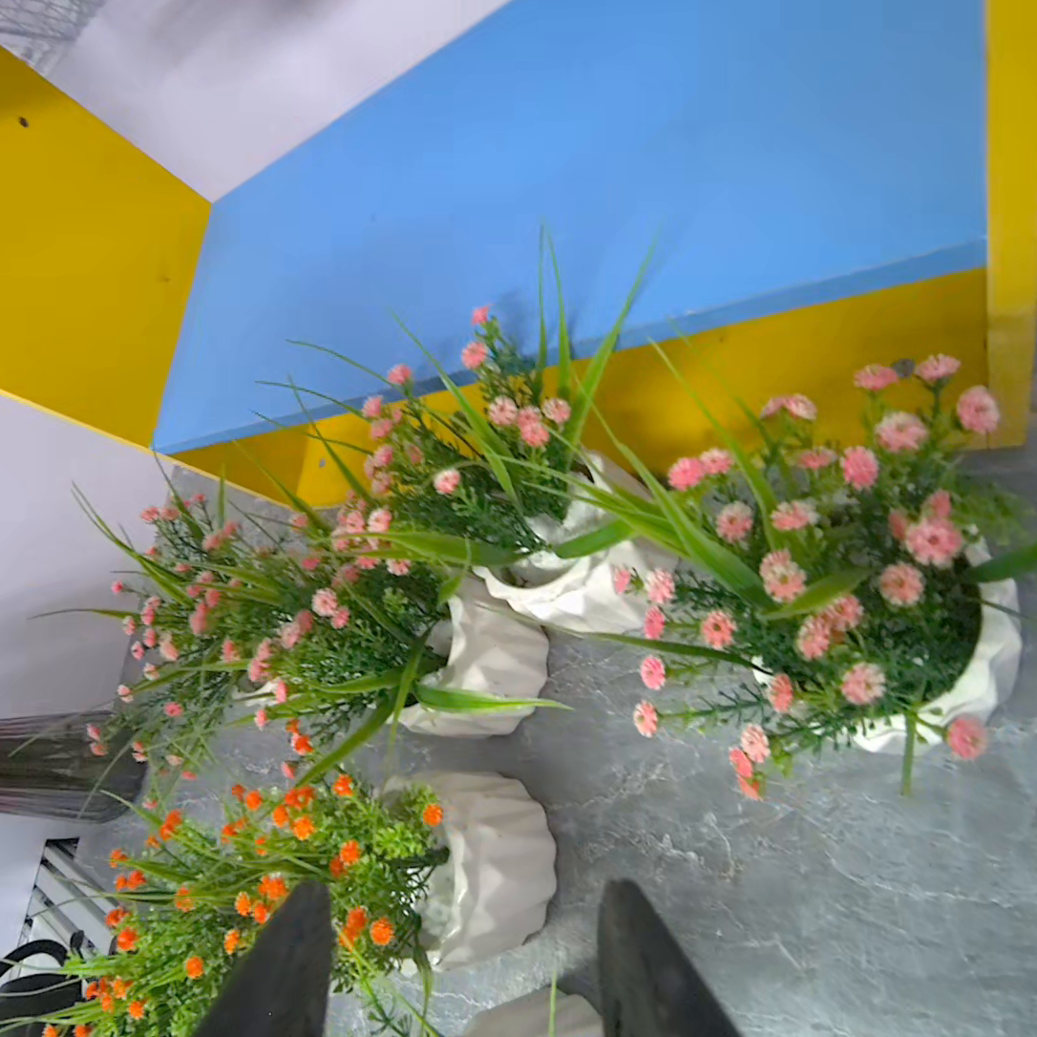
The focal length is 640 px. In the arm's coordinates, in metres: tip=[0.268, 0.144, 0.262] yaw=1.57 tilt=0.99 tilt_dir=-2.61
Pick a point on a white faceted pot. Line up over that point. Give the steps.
White faceted pot: pixel (488, 893)
Going straight down, the gripper lands at: (814, 847)
Gap right in the image: about -0.132 m
Gap up in the image: about -0.022 m
Image right, in the arm's axes = (cos(yaw), sin(yaw)) = (cos(1.57), sin(1.57)) = (0.001, 1.000)
Image up, in the arm's axes = (-sin(yaw), cos(yaw)) = (-1.000, 0.001)
Move = gap right * image right + gap up * image up = -0.132 * (0.001, 1.000) + (-0.022) * (-1.000, 0.001) = (0.022, -0.132) m
Target = tip + move = (0.268, 0.144) + (0.022, -0.132) = (0.290, 0.012) m
Length of the move = sqrt(0.022^2 + (-0.132)^2) = 0.134 m
Lined up before the move (within 0.02 m)? 0.134 >= 0.02, so no
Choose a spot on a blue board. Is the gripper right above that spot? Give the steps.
Blue board: pixel (769, 137)
Going straight down, the gripper lands at: (814, 847)
Gap right in the image: about 0.049 m (measured parallel to the ground, though from here the point appears left of the landing spot)
Gap up in the image: about 0.210 m
Image right, in the arm's axes = (cos(yaw), sin(yaw)) = (cos(1.57), sin(1.57)) = (0.001, 1.000)
Image up, in the arm's axes = (-sin(yaw), cos(yaw)) = (-1.000, 0.001)
Move = gap right * image right + gap up * image up = 0.049 * (0.001, 1.000) + 0.210 * (-1.000, 0.001) = (-0.210, 0.049) m
Target = tip + move = (0.268, 0.144) + (-0.210, 0.049) = (0.058, 0.193) m
Length of the move = sqrt((-0.210)^2 + 0.049^2) = 0.216 m
Lined up (within 0.02 m)? 0.216 >= 0.02, so no
